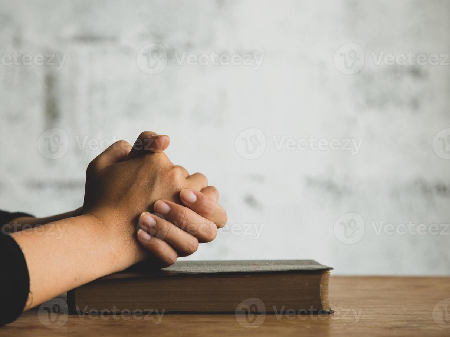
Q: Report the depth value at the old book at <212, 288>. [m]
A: I'd estimate 0.519 meters.
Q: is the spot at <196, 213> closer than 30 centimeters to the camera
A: No
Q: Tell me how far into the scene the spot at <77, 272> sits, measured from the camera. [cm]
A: Roughly 50.1 centimeters from the viewpoint.
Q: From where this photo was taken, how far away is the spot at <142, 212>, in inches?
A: 21.8 inches, roughly.
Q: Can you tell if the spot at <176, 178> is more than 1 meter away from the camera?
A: No
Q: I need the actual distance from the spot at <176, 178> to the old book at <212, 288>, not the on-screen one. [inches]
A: About 4.3 inches apart.
